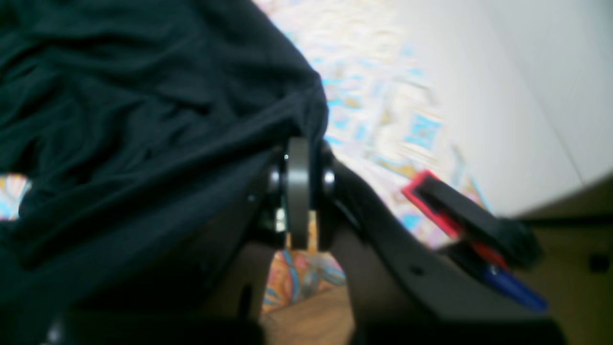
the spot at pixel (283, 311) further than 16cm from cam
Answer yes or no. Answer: Yes.
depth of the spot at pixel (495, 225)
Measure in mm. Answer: About 175mm.
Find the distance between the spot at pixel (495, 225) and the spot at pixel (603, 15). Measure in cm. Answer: About 25.7cm.
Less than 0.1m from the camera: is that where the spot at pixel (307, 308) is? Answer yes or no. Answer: No.
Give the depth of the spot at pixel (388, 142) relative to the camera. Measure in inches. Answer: About 8.7in.
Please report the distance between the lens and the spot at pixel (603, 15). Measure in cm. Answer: About 24.6cm.
